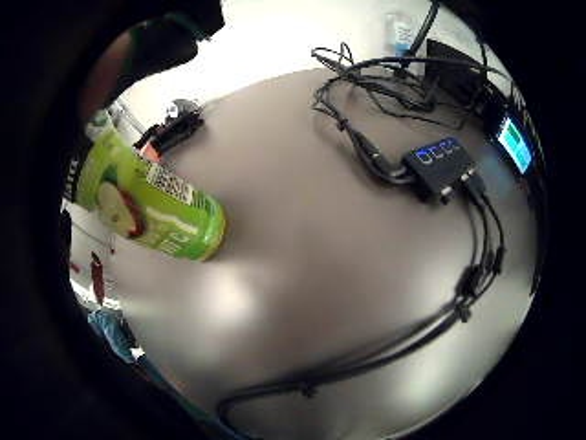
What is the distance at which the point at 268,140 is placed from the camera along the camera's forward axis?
0.16 meters

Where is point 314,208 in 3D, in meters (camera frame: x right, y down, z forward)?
(0.013, -0.003, 0.104)

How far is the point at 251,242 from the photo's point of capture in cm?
10.6

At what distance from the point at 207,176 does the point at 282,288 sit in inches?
6.57

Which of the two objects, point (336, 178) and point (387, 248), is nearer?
point (387, 248)

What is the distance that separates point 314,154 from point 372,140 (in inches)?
2.48

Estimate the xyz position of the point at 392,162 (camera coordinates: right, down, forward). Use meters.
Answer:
(0.086, -0.045, 0.105)

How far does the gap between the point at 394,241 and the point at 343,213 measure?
0.135 feet

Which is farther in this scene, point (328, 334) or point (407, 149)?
point (407, 149)

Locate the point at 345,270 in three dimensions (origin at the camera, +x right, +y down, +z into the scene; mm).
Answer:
(30, 37, 81)

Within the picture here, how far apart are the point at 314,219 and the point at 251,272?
61 millimetres

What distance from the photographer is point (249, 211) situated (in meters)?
0.12

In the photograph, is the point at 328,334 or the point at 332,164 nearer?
the point at 328,334

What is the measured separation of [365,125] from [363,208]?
106mm

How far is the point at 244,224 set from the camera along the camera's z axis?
4.52 inches

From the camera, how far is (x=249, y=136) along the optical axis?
0.576 feet

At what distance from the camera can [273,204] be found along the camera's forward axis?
0.378 feet

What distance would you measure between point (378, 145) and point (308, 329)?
16.4cm

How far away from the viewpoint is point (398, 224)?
0.08 m

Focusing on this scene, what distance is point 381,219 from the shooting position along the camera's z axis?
0.291 ft

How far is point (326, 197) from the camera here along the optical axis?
10.6 centimetres
